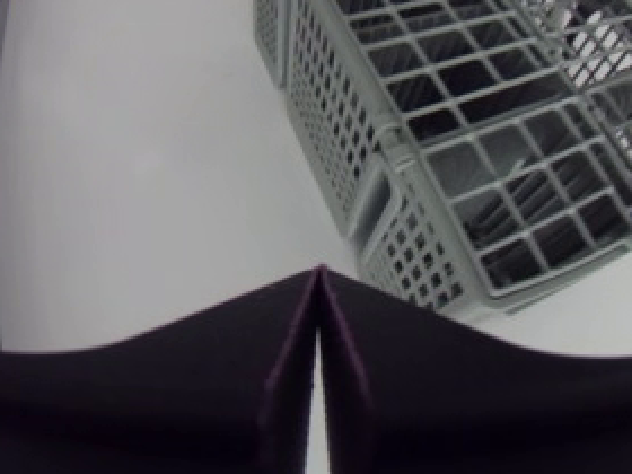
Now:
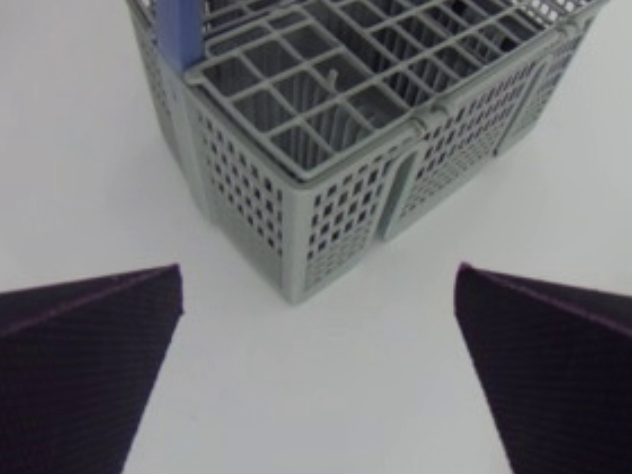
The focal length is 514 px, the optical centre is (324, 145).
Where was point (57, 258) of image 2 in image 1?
[212, 200]
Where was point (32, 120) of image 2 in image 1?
[186, 44]
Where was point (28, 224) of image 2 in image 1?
[179, 157]
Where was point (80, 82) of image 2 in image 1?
[242, 12]
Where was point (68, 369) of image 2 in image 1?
on the gripper
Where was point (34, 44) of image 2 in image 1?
out of view
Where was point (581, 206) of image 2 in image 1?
out of view
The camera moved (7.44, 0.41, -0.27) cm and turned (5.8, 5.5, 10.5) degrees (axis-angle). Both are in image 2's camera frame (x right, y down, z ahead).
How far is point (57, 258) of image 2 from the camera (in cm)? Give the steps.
Match in image 1: (212, 200)
Lens distortion: too large to triangulate
Estimated depth ≈ 25.4 cm
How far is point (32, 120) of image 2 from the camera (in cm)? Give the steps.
Match in image 1: (186, 44)
Lens distortion: too large to triangulate
Estimated depth ≈ 30.9 cm
